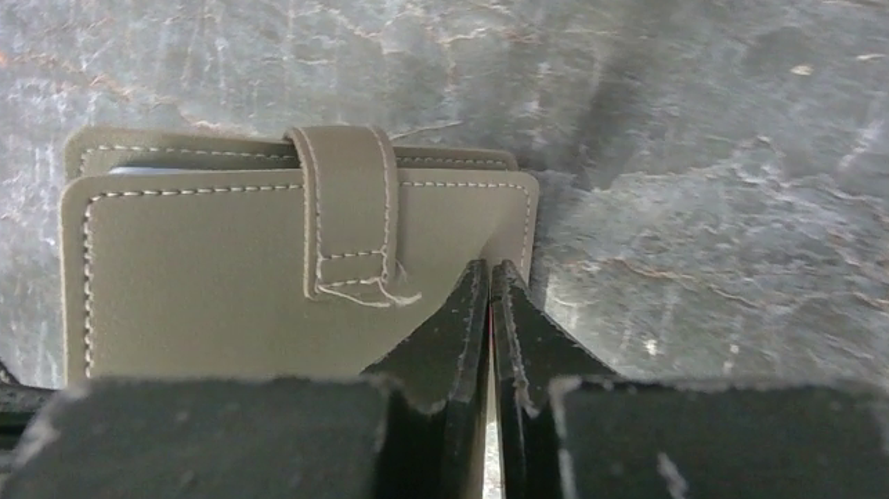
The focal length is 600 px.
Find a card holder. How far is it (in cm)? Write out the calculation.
Position in the image: (264, 257)
Edges: (62, 255), (531, 250)
Apparent size = √((531 - 62)² + (255 - 250)²) = 469 px
Physical size ≈ 10.3 cm
Distance from the camera = focal length · physical size / apparent size = 600 · 10.3 / 469 = 13.2 cm
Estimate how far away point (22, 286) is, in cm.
31.7
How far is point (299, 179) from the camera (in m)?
0.123
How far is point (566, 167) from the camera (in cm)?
16.0
